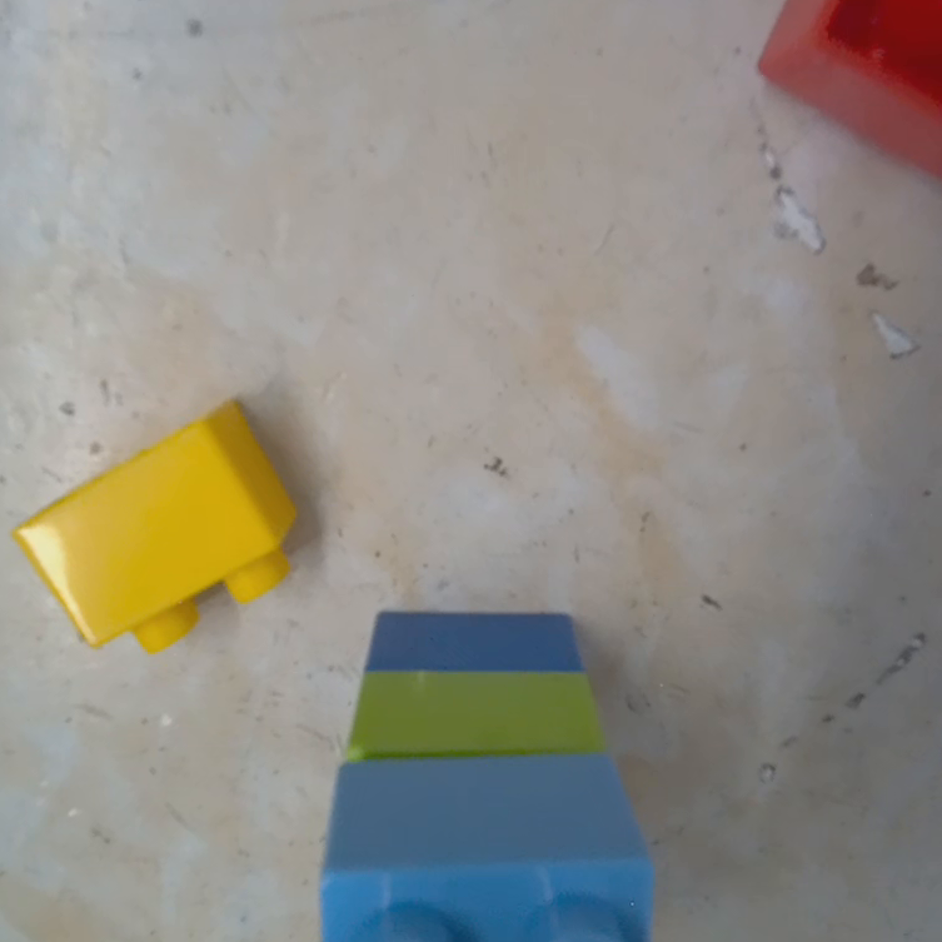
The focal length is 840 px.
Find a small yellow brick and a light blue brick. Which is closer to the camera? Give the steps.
Small yellow brick: at (178, 522), depth ~ 11.5 cm
Light blue brick: at (487, 860), depth ~ 8.0 cm
Compare the depths: 8.0 < 11.5
Closer: light blue brick
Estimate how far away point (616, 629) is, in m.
0.136
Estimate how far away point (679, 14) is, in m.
0.112
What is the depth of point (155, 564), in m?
0.116
